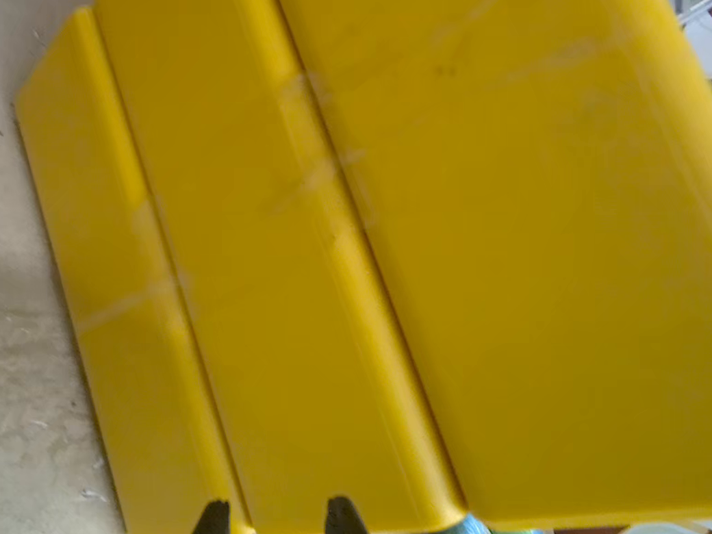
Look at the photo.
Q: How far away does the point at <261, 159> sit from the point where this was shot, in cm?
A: ~13.5cm
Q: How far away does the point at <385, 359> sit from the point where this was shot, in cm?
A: ~12.6cm
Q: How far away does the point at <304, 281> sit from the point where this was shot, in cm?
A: ~13.3cm
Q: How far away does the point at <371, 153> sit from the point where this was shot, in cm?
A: ~12.5cm
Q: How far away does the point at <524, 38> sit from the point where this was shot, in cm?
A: ~10.6cm
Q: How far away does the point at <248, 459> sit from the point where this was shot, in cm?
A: ~15.1cm
